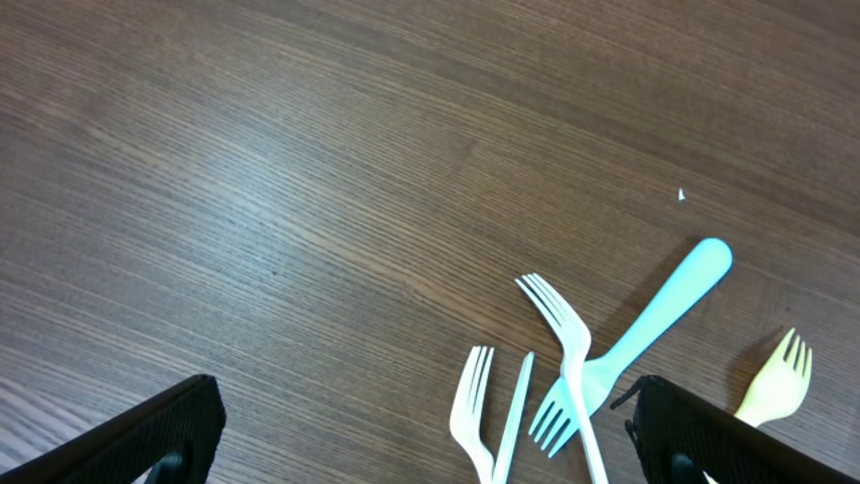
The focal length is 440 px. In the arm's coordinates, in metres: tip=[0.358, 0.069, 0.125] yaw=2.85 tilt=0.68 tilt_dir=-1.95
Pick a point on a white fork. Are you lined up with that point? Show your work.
White fork: at (466, 409)
Where the gripper would land, going straight down: (410, 364)
Gap right in the image: about 0.030 m
Gap up in the image: about -0.022 m
Image right, in the arm's axes = (cos(yaw), sin(yaw)) = (cos(2.85), sin(2.85)) = (-0.958, 0.287)
Image up, in the arm's axes = (-sin(yaw), cos(yaw)) = (-0.287, -0.958)
Move = gap right * image right + gap up * image up = 0.030 * (-0.958, 0.287) + (-0.022) * (-0.287, -0.958) = (-0.022, 0.030) m
Goal = tip + move = (0.358, 0.069) + (-0.022, 0.030) = (0.336, 0.099) m
Length of the move = sqrt((-0.022)^2 + 0.030^2) = 0.037 m
Lined up (within 0.02 m)? 0.037 >= 0.02, so no
